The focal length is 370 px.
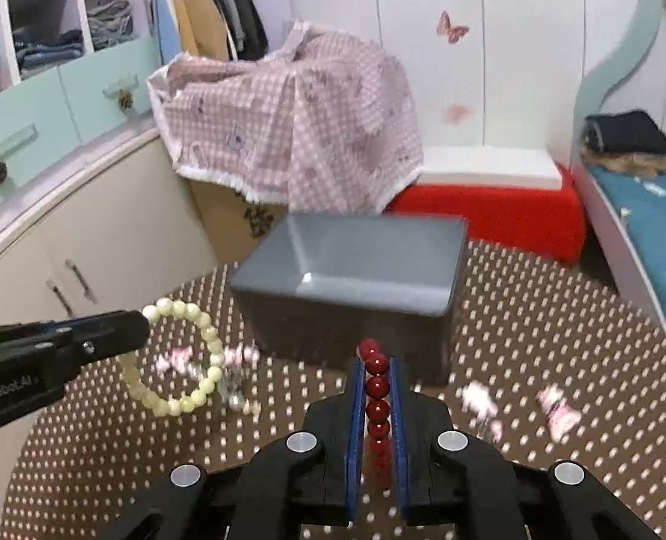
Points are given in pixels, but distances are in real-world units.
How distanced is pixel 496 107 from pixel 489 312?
52.74 inches

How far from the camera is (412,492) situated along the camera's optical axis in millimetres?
60

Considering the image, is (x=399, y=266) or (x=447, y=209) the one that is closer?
(x=399, y=266)

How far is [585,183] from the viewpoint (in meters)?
1.111

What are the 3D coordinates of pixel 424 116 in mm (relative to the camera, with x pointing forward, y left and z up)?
(1411, -363, 639)

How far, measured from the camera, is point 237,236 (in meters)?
1.123

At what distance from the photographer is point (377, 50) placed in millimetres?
1120

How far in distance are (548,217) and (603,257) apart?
1.404 ft

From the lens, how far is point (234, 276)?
9.74 inches

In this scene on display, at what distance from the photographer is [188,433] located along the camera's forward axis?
0.229 m

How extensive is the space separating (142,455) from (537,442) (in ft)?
0.856

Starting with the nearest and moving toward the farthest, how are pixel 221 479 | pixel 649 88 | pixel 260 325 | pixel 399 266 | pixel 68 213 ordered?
pixel 221 479, pixel 260 325, pixel 399 266, pixel 68 213, pixel 649 88

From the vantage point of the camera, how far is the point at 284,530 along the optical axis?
0.163 ft

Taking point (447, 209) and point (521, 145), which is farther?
point (521, 145)

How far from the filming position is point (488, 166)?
1.219 meters

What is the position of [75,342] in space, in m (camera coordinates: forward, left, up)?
(0.120, 0.103, -0.027)

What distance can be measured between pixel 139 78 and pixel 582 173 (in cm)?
155.4
